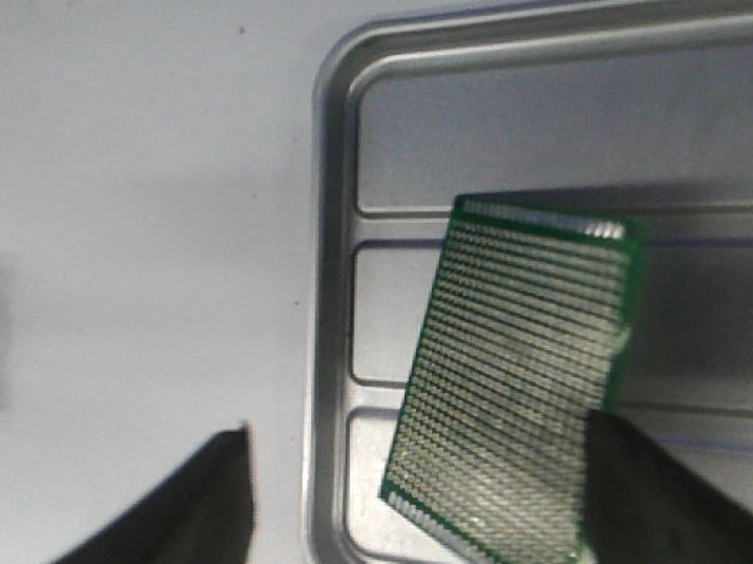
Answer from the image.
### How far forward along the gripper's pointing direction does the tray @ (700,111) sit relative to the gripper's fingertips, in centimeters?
Estimated 6.9 cm.

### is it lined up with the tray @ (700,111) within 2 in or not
no

